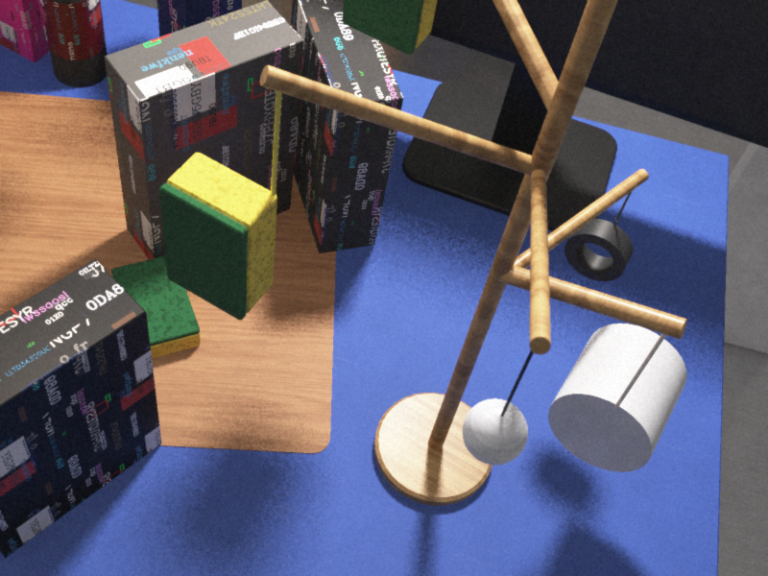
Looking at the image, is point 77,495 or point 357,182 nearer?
point 77,495

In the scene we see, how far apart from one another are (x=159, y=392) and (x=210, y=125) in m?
0.243

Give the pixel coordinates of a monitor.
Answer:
(633, 63)

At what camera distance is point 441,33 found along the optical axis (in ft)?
3.335

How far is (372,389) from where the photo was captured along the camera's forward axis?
92.8cm

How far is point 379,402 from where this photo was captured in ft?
3.019

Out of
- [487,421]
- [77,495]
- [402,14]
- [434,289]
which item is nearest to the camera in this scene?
[487,421]

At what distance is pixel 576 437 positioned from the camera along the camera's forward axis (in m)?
0.759

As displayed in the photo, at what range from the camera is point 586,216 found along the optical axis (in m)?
0.719

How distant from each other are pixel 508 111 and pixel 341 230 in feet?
0.788

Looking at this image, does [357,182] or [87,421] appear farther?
[357,182]

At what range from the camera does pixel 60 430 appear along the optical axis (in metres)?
0.722

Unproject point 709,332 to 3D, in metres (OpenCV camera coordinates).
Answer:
(0.332, 0.046, 1.016)

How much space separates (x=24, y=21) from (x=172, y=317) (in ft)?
1.304

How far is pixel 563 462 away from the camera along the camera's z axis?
909 millimetres

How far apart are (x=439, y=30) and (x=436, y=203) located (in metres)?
0.180

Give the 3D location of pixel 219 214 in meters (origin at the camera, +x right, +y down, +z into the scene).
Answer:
(-0.095, -0.042, 0.572)

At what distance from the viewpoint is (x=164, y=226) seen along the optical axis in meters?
0.606
